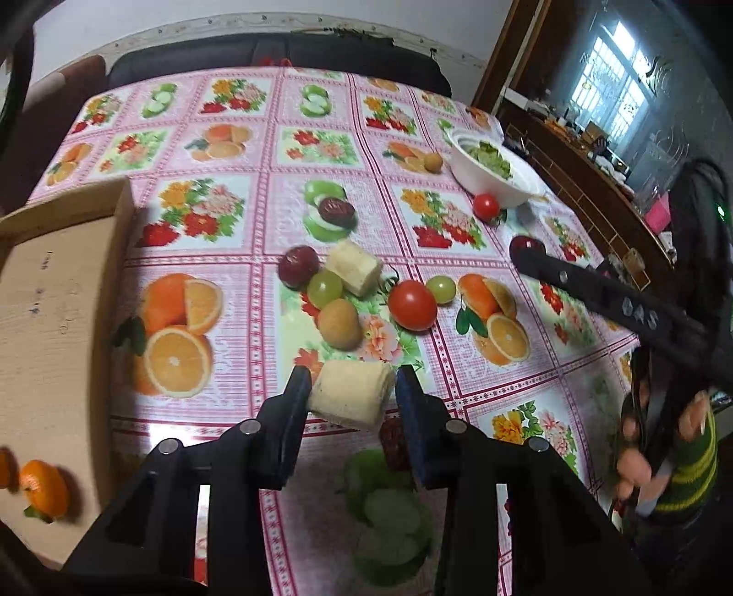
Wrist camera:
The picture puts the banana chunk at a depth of 10 cm.
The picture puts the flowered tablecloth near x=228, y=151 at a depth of 27 cm.
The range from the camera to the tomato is 18 cm.
